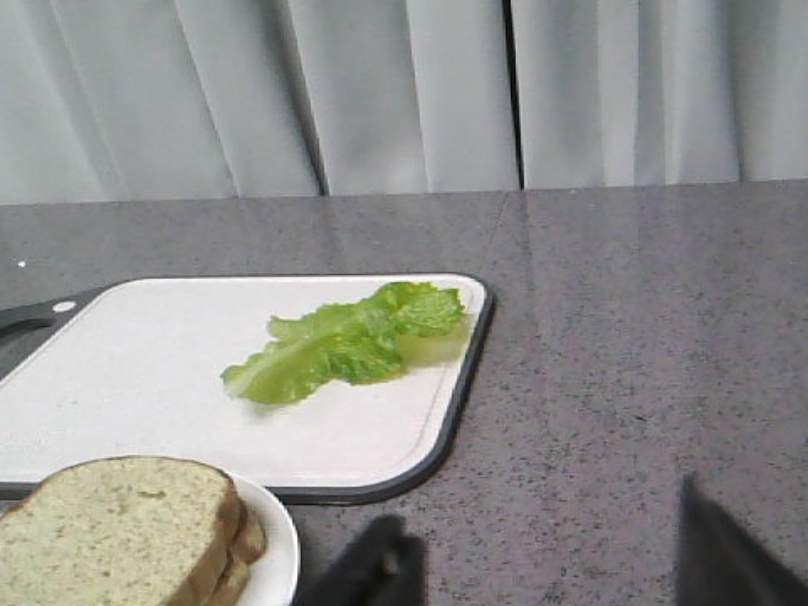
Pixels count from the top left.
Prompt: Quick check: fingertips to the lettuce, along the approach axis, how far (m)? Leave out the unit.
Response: 0.391

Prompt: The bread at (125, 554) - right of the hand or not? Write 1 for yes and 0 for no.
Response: 0

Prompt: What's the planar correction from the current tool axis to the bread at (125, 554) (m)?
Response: left by 0.174 and down by 0.135

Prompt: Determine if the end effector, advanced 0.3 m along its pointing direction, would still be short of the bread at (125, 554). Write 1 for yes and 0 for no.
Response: 0

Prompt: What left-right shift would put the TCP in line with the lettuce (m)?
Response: left by 0.122

